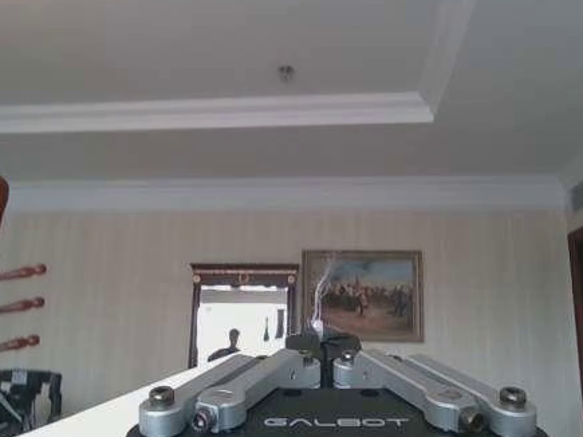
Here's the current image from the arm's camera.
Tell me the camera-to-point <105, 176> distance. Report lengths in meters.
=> 3.77 metres
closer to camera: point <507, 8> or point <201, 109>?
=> point <507, 8>
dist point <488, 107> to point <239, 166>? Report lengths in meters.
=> 1.63 metres
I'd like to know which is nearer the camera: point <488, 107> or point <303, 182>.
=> point <488, 107>
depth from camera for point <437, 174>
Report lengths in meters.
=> 3.58 metres
